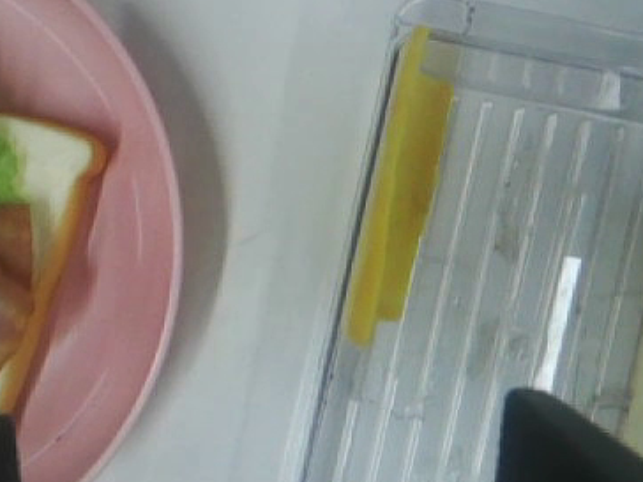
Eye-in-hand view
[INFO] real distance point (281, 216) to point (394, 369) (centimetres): 6.5
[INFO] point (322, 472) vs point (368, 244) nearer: point (368, 244)
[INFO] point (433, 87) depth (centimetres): 29.2
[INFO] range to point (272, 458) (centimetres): 30.4
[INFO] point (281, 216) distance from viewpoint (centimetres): 30.1
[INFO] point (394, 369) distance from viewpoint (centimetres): 30.4
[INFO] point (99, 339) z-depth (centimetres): 29.1
